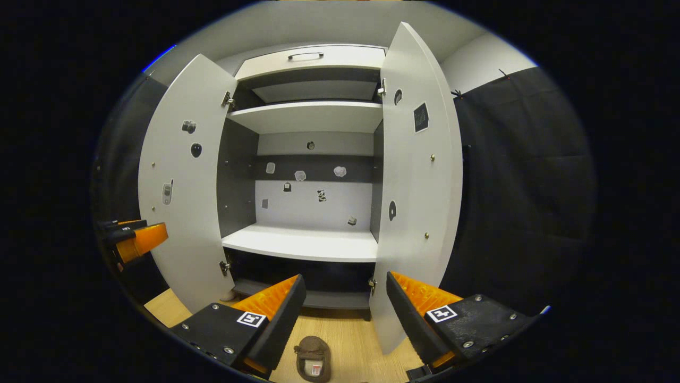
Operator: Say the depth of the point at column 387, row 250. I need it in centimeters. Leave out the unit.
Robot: 34.1
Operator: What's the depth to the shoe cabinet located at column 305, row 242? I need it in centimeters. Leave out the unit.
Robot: 52.7
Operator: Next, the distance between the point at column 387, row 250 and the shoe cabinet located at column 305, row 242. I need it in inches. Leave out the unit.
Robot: 11.3
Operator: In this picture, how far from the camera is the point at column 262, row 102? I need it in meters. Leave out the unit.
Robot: 0.617
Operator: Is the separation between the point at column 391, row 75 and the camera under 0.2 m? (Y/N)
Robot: N.
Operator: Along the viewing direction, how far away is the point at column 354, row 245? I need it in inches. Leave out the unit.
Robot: 20.3
